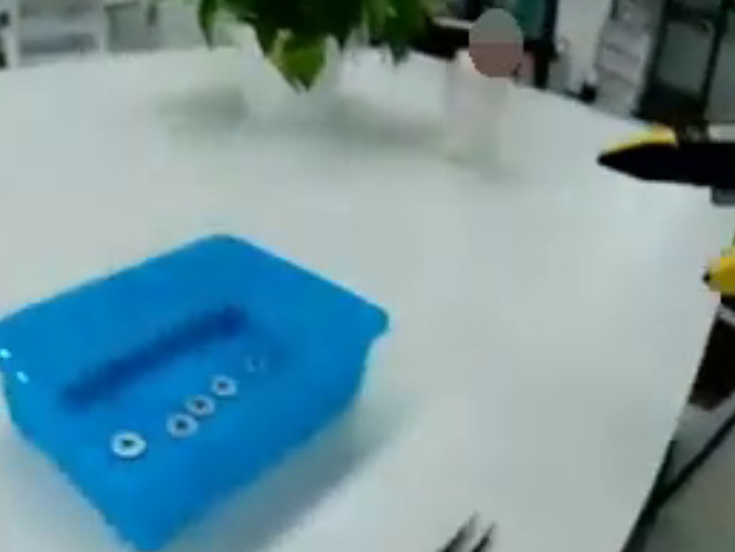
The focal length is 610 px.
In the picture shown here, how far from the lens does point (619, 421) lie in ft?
1.167

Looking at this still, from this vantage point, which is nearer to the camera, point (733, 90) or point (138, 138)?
point (138, 138)

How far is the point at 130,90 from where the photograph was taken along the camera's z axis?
0.864 meters

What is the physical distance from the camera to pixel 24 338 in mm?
246

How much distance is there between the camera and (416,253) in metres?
0.506

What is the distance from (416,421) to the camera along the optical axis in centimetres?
32.1

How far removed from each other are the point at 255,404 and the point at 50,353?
4.46 inches

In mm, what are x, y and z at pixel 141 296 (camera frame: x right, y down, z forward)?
(-120, 10, 307)

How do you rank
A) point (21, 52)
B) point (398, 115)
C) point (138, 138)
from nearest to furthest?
point (138, 138), point (398, 115), point (21, 52)

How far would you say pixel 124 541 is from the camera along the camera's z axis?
0.704 ft

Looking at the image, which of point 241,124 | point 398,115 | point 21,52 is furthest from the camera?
point 21,52

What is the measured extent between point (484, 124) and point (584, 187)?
199mm

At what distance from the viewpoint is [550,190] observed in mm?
763

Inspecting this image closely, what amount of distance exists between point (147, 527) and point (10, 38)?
9.374 feet

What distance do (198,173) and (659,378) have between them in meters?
0.456

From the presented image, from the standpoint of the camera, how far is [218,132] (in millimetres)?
710

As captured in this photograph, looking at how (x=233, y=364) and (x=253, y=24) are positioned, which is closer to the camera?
(x=233, y=364)

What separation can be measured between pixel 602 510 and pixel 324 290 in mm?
192

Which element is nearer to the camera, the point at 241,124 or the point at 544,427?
the point at 544,427

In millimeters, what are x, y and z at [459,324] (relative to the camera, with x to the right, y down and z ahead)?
(65, 34, 420)

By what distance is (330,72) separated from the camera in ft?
2.394

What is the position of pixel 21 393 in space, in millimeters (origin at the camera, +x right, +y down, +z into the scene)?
(-141, 48, 214)

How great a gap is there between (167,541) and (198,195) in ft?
1.204
